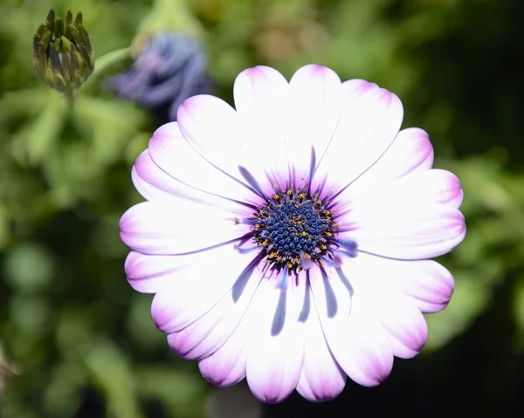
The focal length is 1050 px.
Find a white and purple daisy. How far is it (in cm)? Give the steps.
Location: (293, 233)
Opposite edges: (138, 157), (442, 306)
Span in the image = √((442 − 138)² + (306 − 157)²) = 339 px
True span ≈ 5.9 cm
Distance from the camera = focal length × true span / span in the image = 1050 × 5.9 / 339 = 18.3 cm
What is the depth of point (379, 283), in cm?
18.3
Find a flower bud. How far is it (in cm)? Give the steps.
Location: (164, 73)
Opposite edges: (122, 98), (203, 51)
Span in the image = √((203 − 122)² + (98 − 51)²) = 94 px
True span ≈ 2.0 cm
Distance from the camera = focal length × true span / span in the image = 1050 × 2.0 / 94 = 22.3 cm
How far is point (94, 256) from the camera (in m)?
0.26
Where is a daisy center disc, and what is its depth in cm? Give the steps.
Location: (293, 230)
Opposite edges: (288, 190), (298, 270)
Span in the image = √((298 − 288)² + (270 − 190)²) = 81 px
True span ≈ 1.5 cm
Distance from the camera = focal length × true span / span in the image = 1050 × 1.5 / 81 = 19.4 cm
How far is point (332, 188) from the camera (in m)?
0.19
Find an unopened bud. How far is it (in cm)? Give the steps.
Location: (63, 52)
Opposite edges: (51, 9), (65, 92)
Span in the image = √((65 − 51)² + (92 − 9)²) = 84 px
True span ≈ 1.5 cm
Distance from the camera = focal length × true span / span in the image = 1050 × 1.5 / 84 = 18.8 cm
